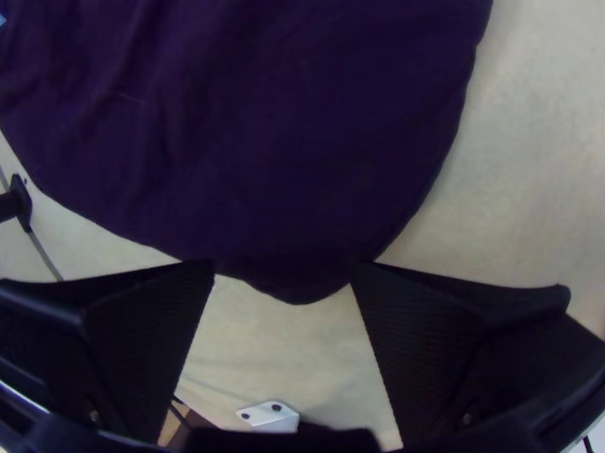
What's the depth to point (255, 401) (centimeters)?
about 20.1 centimeters
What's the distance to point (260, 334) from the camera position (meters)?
about 0.170 meters
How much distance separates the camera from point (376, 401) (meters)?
about 0.178 meters
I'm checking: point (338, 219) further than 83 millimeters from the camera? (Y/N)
Y
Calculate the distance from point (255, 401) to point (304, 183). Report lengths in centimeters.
about 18.7 centimeters
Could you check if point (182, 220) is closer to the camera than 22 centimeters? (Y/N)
Y
